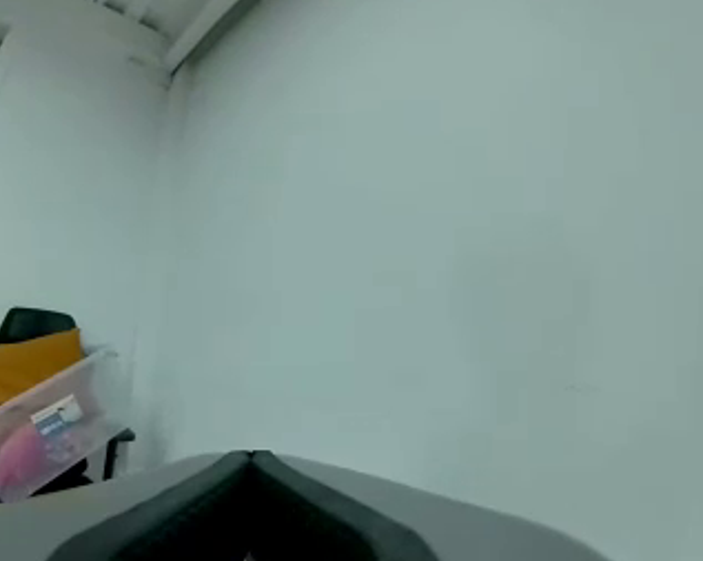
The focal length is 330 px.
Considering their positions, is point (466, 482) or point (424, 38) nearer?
point (466, 482)

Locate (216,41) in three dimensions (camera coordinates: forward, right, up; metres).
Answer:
(1.523, -0.670, 1.355)

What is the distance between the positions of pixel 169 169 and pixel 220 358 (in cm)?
104.2

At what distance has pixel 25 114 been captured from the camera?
92.1cm

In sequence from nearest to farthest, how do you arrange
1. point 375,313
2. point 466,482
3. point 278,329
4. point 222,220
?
point 466,482 → point 375,313 → point 278,329 → point 222,220

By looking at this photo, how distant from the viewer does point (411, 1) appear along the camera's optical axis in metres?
0.81

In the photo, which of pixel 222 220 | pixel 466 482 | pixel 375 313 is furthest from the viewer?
pixel 222 220

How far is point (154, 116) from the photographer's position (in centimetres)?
143.7

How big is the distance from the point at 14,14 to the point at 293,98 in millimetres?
1590

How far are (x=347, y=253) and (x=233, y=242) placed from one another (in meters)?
0.46

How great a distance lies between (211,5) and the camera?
4.308 ft

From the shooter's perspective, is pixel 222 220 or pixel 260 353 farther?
pixel 222 220

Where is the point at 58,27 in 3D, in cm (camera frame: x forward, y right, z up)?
(103.2, -138.4, 135.8)

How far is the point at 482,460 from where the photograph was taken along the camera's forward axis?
546 mm

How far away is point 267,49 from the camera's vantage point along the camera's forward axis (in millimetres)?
1191

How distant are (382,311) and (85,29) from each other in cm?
203.8

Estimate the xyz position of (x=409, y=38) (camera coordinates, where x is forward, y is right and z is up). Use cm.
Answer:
(79.7, 18.3, 62.7)

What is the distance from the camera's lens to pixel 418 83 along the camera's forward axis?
0.76 m

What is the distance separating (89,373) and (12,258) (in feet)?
2.15

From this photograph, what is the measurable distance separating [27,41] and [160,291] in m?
1.47

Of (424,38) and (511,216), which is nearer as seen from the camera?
(511,216)

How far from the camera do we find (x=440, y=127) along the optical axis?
2.344ft

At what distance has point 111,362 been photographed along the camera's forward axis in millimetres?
880
